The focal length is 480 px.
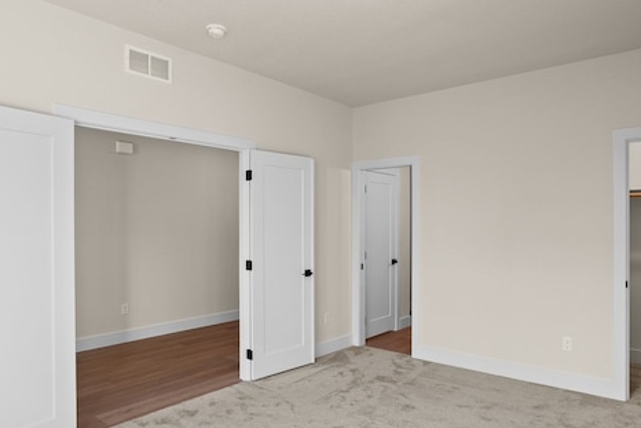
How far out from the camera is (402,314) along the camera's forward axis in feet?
21.1

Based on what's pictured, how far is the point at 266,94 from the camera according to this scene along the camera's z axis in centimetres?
454

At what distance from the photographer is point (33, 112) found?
2.98 meters

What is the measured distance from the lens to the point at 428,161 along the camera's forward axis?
4.90m

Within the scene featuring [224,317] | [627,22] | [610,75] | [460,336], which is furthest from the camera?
[224,317]

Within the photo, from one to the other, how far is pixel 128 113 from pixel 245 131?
3.61 feet

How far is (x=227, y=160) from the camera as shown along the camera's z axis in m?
6.95

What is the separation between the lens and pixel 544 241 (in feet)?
13.4

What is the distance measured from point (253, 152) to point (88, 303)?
9.06 feet

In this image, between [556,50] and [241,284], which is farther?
[241,284]

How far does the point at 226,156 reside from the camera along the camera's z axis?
691cm

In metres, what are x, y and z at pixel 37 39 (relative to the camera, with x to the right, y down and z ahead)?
(-1.74, -1.08, 3.06)

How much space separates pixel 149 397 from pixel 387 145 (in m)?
3.35

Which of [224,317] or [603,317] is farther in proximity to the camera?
[224,317]

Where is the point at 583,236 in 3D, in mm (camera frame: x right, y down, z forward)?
(2209, 185, 3873)

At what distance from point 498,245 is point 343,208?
1772 millimetres

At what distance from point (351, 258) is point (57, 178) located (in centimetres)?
322

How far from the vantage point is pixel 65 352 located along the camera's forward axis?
3.06 meters

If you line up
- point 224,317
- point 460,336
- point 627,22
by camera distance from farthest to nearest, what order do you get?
point 224,317, point 460,336, point 627,22

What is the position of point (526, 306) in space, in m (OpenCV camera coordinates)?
(1.85, 0.83, 4.18)

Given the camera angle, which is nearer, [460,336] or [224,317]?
[460,336]

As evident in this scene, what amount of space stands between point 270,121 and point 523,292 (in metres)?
2.83

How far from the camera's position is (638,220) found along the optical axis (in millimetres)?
4511
